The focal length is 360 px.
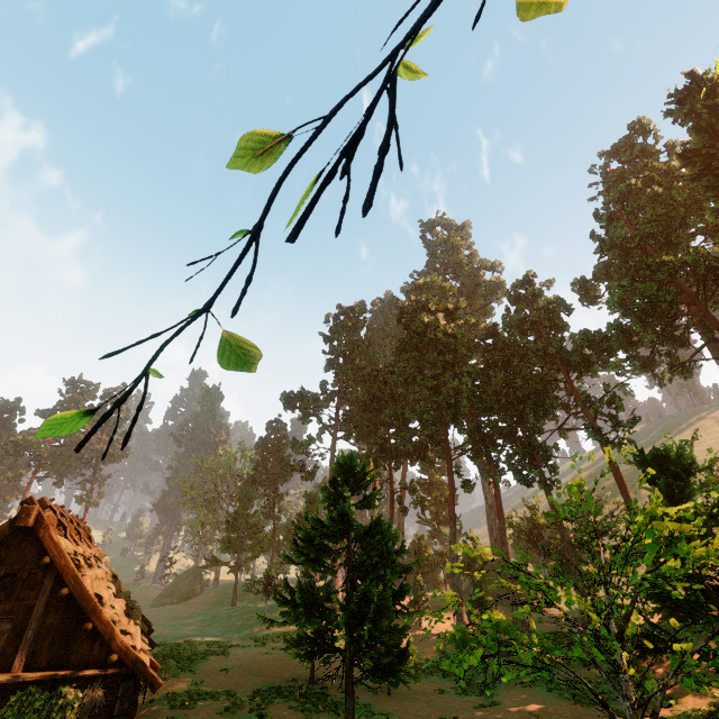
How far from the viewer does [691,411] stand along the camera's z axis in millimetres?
76875

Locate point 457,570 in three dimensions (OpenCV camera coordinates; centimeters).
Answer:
(168, 360, 614)

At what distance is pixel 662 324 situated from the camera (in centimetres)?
2555

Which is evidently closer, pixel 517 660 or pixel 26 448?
pixel 517 660

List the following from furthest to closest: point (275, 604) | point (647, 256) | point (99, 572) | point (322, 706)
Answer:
point (275, 604), point (647, 256), point (322, 706), point (99, 572)

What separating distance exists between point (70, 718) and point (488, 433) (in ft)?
95.2

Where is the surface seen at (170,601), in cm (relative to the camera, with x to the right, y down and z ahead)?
(-2692, 3443, 5112)

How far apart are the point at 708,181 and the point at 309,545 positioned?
35518 millimetres

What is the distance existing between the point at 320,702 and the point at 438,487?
4245 centimetres

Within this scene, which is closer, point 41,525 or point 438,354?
point 41,525

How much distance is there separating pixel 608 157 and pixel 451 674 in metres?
51.9

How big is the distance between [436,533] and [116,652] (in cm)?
5283

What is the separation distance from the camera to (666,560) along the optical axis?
5.06 meters

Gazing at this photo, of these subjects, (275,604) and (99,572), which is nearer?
(99,572)

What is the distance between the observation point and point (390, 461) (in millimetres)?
37469

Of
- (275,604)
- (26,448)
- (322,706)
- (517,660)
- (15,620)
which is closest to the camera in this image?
(15,620)

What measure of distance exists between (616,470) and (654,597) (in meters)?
20.3

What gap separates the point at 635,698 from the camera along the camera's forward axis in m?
6.15

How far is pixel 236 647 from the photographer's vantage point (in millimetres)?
26500

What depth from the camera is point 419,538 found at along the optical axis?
4231 centimetres

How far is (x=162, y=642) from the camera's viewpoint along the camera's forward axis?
29.5 m

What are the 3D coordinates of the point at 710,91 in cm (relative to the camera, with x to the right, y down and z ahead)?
(2301, -1756, 2356)

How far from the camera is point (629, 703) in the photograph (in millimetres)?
6047
